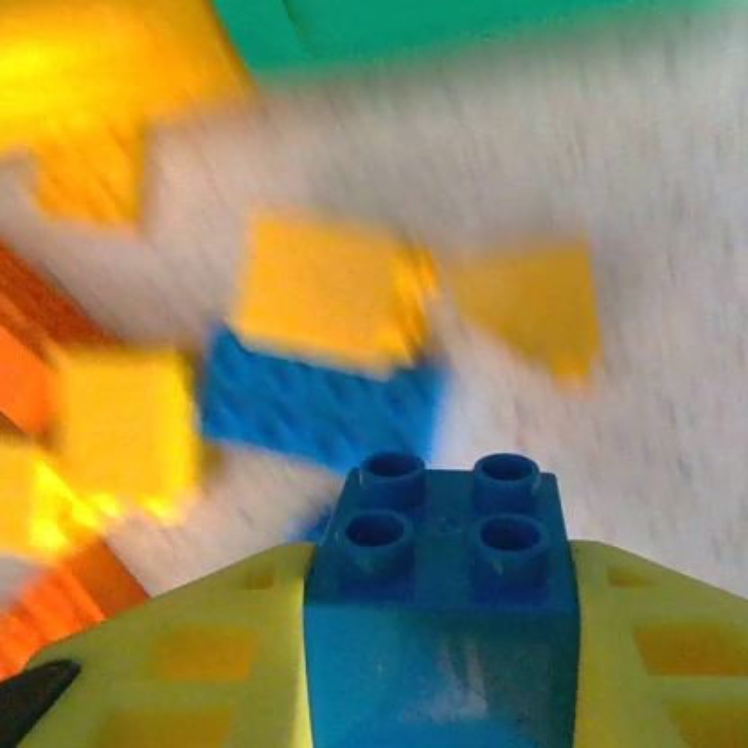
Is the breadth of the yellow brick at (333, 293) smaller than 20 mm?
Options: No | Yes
No
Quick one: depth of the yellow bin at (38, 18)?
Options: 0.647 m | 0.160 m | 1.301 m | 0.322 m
0.160 m
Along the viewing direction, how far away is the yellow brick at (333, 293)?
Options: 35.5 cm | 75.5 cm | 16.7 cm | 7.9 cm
16.7 cm
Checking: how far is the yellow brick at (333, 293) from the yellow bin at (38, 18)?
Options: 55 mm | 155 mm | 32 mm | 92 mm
92 mm
